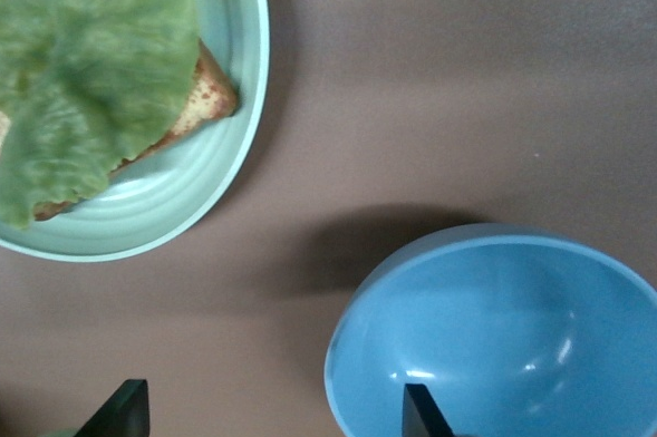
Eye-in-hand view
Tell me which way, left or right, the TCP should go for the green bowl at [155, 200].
Left.
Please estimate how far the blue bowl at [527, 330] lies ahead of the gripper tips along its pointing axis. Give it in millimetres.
Approximately 53 mm.
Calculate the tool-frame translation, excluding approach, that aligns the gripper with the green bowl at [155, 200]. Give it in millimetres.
Left by 62 mm / up by 79 mm.
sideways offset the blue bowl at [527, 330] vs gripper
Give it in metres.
Right by 0.122 m.
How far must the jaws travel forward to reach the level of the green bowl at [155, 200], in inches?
Approximately 2.1 in.
